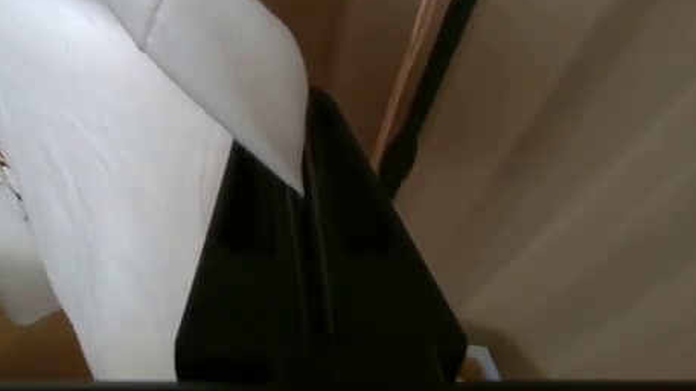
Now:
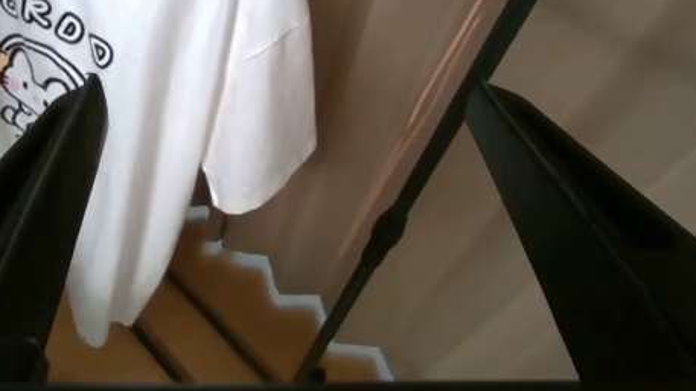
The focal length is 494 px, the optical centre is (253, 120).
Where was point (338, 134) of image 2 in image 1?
[347, 74]
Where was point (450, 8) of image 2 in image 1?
out of view
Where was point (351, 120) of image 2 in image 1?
[358, 58]
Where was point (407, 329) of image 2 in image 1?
[439, 267]
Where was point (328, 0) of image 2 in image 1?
out of view
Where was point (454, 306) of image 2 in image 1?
[485, 239]
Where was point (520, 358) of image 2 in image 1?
[557, 284]
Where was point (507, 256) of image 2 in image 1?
[536, 181]
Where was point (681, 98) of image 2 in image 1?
out of view
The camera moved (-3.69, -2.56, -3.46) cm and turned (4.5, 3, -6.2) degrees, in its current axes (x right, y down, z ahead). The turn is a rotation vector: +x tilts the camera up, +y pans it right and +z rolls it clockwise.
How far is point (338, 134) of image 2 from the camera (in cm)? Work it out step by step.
Same point in image 1: (347, 74)
Lens distortion: small
Corrected for the turn = (347, 74) rotated by (-4.5, -3, 6.2) degrees = (322, 122)
Shift in x = 322 − 338 = -16 px
Pixels from centre = 322 − 253 = 69 px
Depth = (focal length × move right − pixels from centre × move ahead) ÷ shift = (494 × (-3.69) − 69 × (-3.46)) ÷ (-16) = (-1822.86 − (-238.74)) ÷ (-16) = -1584.12 ÷ (-16) = 99.0 cm
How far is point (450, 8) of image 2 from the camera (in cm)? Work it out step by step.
Same point in image 1: out of view, so can't triangulate
Depth ≈ 75.4 cm
